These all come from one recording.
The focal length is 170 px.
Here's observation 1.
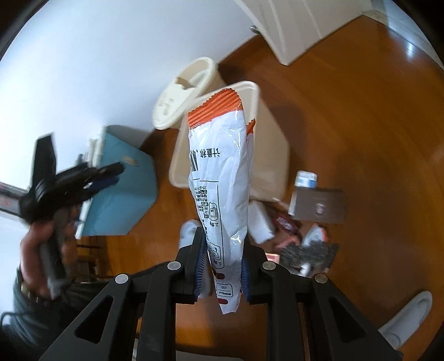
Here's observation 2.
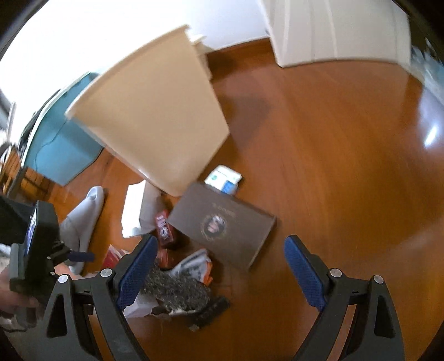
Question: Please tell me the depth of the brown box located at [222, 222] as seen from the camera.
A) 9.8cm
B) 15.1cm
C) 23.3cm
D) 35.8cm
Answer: C)

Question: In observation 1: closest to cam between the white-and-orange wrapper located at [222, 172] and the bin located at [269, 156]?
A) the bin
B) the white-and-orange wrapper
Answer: B)

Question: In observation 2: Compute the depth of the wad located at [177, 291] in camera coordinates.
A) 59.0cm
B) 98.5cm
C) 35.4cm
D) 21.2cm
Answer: D)

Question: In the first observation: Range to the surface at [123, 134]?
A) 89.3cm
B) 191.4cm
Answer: A)

